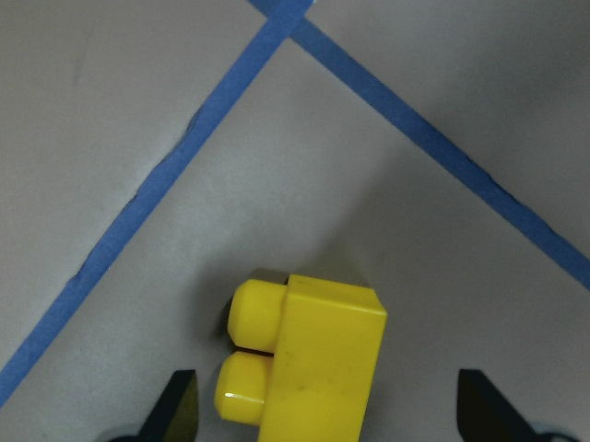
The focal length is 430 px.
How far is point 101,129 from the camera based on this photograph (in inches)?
6.74

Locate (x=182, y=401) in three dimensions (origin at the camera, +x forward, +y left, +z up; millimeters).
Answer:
(126, 35, -53)

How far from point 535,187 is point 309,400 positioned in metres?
0.124

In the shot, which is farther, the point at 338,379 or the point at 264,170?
the point at 264,170

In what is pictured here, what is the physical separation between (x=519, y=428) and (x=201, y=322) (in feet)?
0.404

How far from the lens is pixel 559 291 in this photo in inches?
7.13

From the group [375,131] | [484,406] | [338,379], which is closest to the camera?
[484,406]

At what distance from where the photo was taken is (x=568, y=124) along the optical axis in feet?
0.564

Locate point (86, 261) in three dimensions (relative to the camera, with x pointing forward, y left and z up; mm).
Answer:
(179, 89, -17)

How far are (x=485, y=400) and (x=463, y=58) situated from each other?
126 millimetres

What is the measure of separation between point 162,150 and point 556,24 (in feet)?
0.540

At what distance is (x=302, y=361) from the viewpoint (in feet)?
0.500

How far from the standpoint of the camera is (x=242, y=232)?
0.585ft

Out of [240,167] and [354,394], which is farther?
[240,167]

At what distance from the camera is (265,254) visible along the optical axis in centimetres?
17.9

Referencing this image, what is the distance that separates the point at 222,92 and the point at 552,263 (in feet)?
0.507

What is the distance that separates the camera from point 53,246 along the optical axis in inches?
6.96

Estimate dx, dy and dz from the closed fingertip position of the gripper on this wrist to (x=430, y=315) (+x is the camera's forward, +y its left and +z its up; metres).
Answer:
(0.021, -0.044, 0.018)

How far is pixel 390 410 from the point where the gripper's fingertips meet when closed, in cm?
4.5

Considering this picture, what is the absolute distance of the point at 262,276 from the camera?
7.12 inches

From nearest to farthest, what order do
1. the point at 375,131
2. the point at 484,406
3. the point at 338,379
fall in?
the point at 484,406, the point at 338,379, the point at 375,131

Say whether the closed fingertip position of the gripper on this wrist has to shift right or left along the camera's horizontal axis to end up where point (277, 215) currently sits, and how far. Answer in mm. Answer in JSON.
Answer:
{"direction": "left", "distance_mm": 21}

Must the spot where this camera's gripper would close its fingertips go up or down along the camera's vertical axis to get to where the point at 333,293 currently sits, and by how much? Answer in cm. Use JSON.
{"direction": "up", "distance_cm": 3.1}

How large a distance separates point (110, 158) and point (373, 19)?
0.390ft

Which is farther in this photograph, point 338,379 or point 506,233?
point 506,233

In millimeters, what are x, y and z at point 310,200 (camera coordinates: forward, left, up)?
(176, -5, 8)

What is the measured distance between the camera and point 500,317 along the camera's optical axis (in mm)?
181
